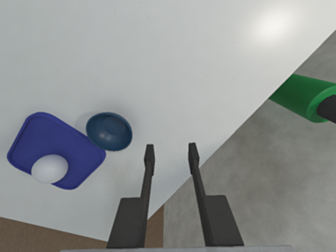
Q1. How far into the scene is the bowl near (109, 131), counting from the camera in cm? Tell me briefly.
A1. Its depth is about 35.5 cm.

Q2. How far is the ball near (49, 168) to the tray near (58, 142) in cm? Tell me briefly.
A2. Around 6.9 cm, point to point.

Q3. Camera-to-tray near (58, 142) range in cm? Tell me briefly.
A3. The depth is 37.1 cm.

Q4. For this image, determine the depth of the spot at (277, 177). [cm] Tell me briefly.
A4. I'd say 44.5 cm.

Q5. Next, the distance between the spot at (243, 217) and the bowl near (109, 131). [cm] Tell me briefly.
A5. Around 52.2 cm.

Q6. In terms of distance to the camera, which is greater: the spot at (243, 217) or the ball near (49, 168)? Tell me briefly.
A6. Probably the spot at (243, 217).

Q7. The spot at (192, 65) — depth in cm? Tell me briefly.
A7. The spot at (192, 65) sits about 28.2 cm away.

